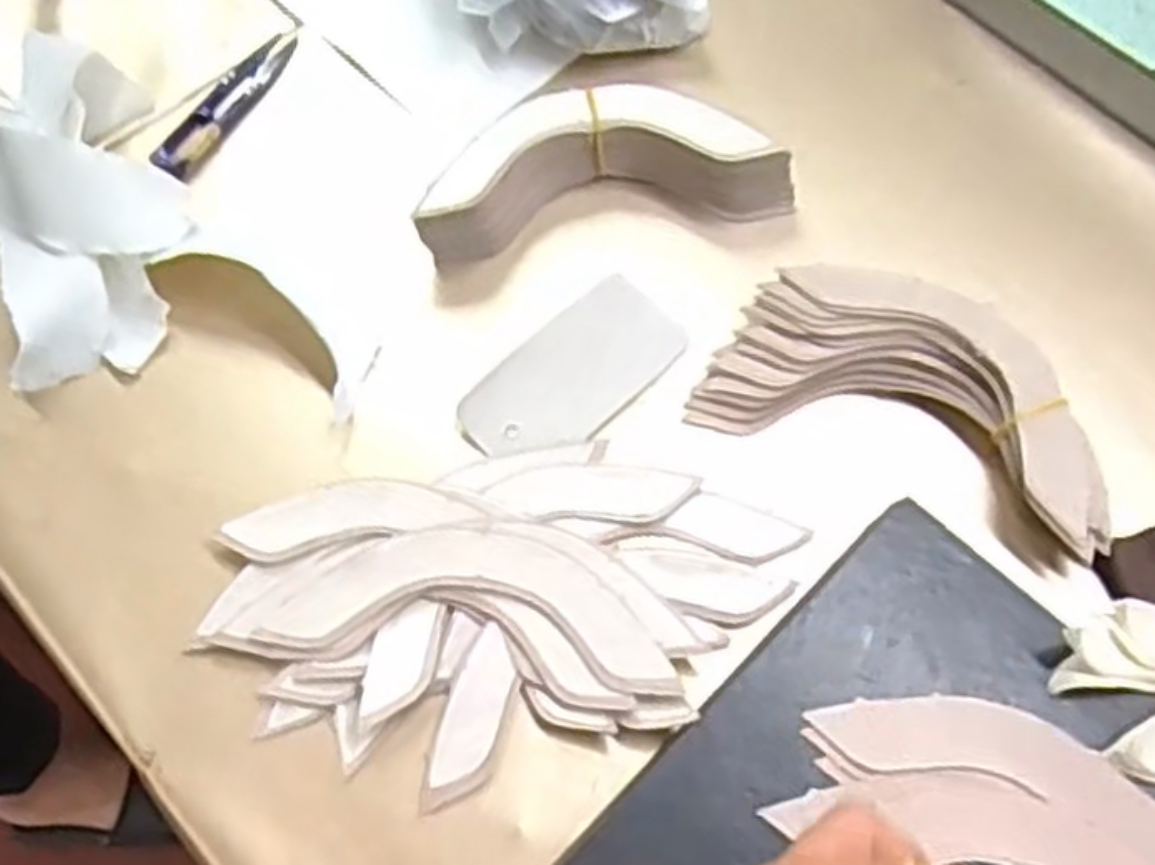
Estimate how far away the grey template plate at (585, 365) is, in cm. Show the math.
Endpoints: (485, 454), (655, 303)
True span ≈ 9.9 cm
Apparent span = √((655 - 485)² + (454 - 303)²) = 227 px
Focal length ≈ 1170 px
Depth = focal length · true span / apparent span = 1170 · 9.9 / 227 = 51.0 cm
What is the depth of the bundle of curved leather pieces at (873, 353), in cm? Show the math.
Endpoints: (691, 391), (1112, 539)
True span ≈ 18.9 cm
Apparent span = √((1112 - 691)² + (539 - 391)²) = 446 px
Depth = focal length · true span / apparent span = 1170 · 18.9 / 446 = 49.6 cm
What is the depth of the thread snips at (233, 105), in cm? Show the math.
Endpoints: (296, 28), (168, 173)
True span ≈ 9.5 cm
Apparent span = √((296 - 168)² + (173 - 28)²) = 193 px
Depth = focal length · true span / apparent span = 1170 · 9.5 / 193 = 57.6 cm
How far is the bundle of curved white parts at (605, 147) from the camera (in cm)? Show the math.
Endpoints: (415, 211), (791, 156)
True span ≈ 17.4 cm
Apparent span = √((791 - 415)² + (211 - 156)²) = 380 px
Depth = focal length · true span / apparent span = 1170 · 17.4 / 380 = 53.6 cm
